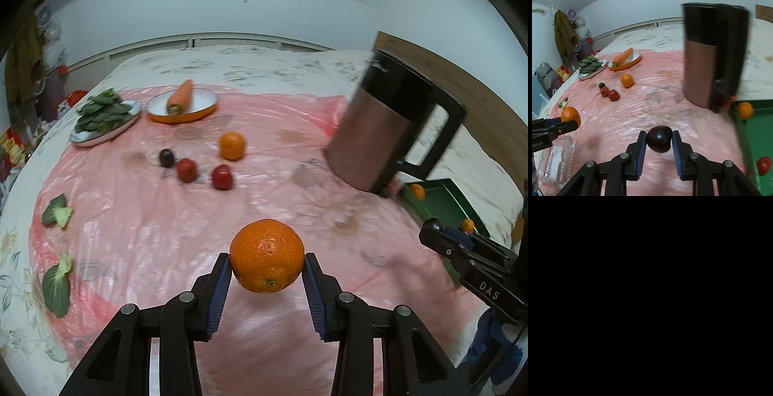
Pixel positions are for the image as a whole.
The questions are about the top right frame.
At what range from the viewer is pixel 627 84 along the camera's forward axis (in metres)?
0.36

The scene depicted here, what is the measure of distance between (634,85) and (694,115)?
0.697 feet

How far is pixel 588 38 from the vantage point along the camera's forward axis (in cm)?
178.9

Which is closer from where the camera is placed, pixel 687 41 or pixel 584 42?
pixel 687 41

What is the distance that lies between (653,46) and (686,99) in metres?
0.46

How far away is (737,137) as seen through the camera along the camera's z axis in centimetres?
16.4

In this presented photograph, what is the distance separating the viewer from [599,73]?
1.690ft

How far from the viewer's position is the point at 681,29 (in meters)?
0.93

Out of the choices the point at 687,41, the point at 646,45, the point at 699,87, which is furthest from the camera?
the point at 646,45

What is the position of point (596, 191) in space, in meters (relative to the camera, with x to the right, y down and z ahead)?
(-0.036, 0.056, 0.046)

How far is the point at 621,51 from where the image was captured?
70.6cm

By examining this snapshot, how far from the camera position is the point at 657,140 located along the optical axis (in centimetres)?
10.4

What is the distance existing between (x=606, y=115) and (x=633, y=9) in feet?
6.40

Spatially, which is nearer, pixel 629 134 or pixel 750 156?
pixel 750 156

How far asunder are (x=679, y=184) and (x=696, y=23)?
0.857ft

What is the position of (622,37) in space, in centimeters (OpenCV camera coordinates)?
(-33.6, -67.2, 112.0)

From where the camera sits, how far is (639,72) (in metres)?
0.42
